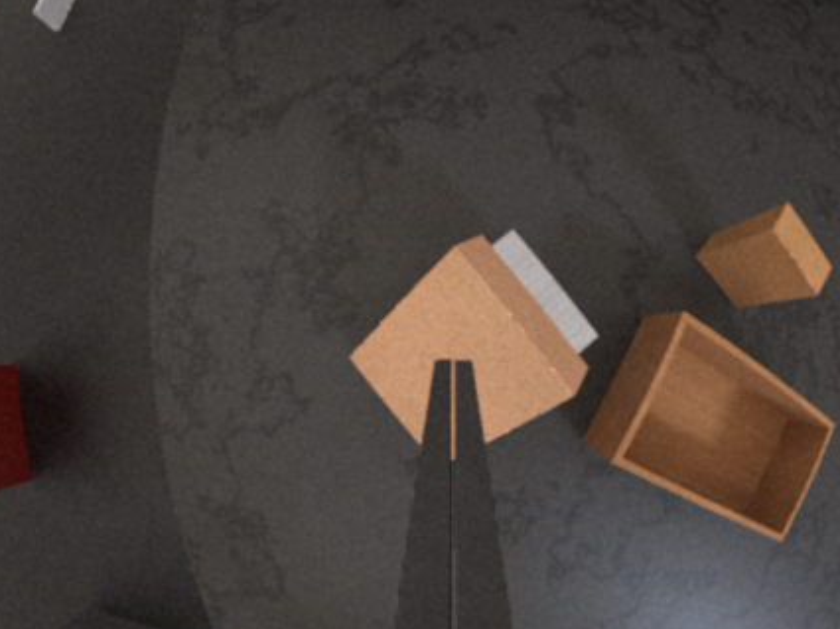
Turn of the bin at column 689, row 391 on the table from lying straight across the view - 29°
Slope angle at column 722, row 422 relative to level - 0°
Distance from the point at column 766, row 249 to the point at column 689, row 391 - 10.0 centimeters
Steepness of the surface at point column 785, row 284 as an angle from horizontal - 90°
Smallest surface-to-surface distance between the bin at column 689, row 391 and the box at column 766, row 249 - 4.2 centimeters
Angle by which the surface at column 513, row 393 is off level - 39°
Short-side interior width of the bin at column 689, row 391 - 7.5 centimeters
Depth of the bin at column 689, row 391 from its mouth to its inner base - 4.4 centimeters
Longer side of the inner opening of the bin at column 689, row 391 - 14.1 centimeters
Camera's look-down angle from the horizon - 84°
